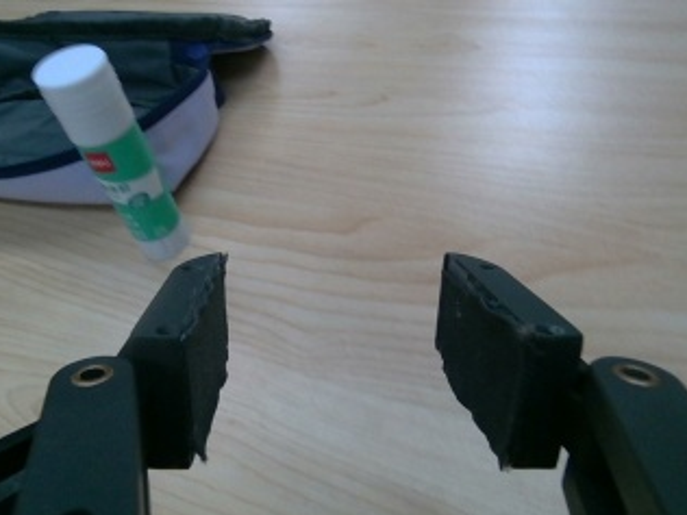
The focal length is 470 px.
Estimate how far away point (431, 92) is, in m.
0.276
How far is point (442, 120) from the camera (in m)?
0.259
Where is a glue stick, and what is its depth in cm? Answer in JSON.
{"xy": [111, 148], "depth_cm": 17.5}
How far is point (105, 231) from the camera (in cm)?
24.5
